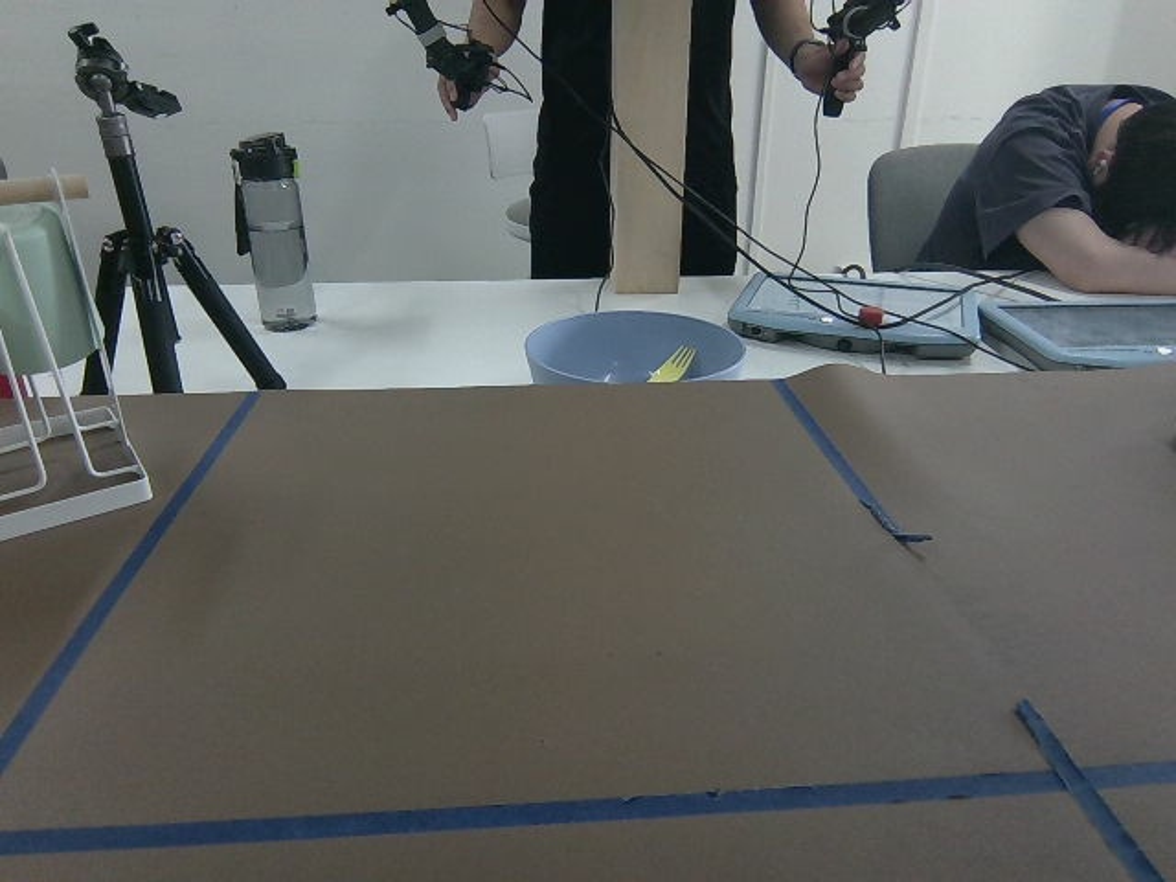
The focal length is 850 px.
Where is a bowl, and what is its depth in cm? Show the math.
Position in the image: (621, 344)
Endpoints: (524, 347), (743, 347)
Size in pixels = 743 - 524 = 219 px
Actual size ≈ 19.5 cm
Distance = focal length × actual size / size in pixels = 850 × 19.5 / 219 = 75.7 cm
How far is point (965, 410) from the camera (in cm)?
61.7
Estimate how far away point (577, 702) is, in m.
0.352
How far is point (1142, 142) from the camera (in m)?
1.215
